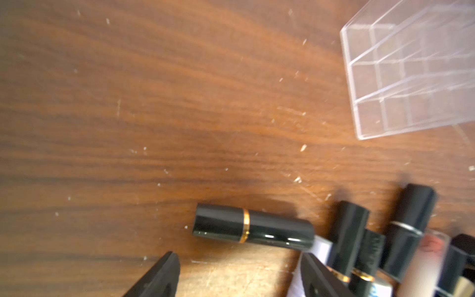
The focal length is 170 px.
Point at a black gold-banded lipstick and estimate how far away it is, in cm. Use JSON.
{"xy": [223, 223], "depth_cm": 10.3}
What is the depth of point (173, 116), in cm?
11.2
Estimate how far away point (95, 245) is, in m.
0.101
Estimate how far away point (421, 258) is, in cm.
14.3
